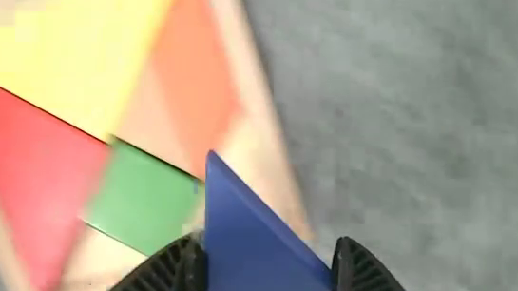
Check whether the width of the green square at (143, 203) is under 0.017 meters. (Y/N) N
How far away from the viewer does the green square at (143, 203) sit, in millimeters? 165 millimeters
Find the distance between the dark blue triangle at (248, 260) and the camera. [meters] 0.121 meters
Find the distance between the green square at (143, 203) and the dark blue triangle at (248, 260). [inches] 2.4 inches
